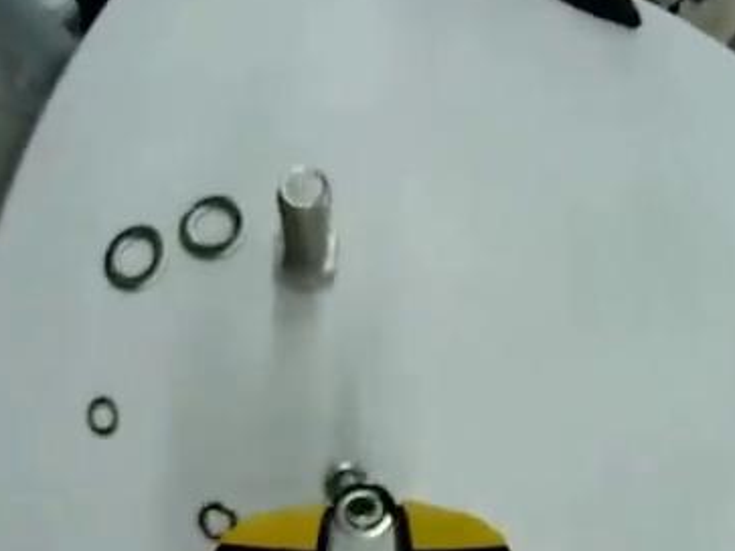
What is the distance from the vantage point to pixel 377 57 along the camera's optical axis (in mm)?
263

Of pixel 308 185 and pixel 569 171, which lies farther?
pixel 569 171

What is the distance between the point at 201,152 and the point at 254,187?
1.61 inches

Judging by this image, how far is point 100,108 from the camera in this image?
229mm

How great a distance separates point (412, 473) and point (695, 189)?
1.007 feet

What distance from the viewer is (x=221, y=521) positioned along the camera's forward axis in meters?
0.158

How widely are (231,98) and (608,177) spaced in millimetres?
247

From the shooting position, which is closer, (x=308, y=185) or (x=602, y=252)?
(x=308, y=185)

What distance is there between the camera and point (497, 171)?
0.239 metres

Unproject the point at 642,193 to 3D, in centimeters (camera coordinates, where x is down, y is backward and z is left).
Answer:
(-6.2, -25.2, -19.2)

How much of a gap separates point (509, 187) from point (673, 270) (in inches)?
5.11

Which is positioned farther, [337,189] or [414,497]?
[337,189]

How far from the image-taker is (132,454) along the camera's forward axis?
0.162m

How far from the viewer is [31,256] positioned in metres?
0.189

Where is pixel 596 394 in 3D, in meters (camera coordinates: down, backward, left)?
(0.060, -0.198, -0.122)

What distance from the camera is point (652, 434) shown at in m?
0.193

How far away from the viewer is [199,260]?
199mm

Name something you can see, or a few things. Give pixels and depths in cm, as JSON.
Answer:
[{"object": "small washer", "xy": [347, 511], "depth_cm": 11.3}]
